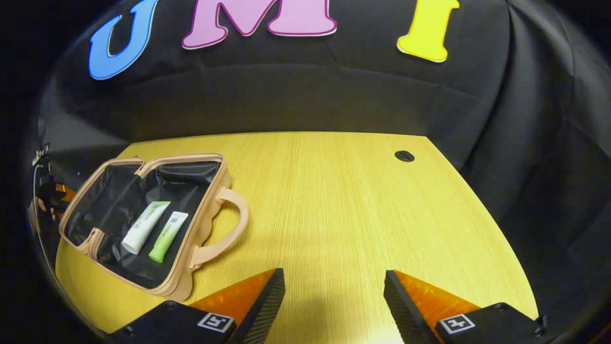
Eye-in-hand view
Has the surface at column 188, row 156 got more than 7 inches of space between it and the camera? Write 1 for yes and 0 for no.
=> 1
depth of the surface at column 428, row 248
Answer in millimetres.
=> It's 281 millimetres away.
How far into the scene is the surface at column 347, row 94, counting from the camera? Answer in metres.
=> Depth: 0.517 metres.
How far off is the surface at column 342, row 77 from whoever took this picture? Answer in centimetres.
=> About 47.8 centimetres.
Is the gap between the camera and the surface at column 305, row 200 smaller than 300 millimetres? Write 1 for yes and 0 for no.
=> 0
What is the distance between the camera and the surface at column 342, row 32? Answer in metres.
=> Estimated at 0.379 metres.
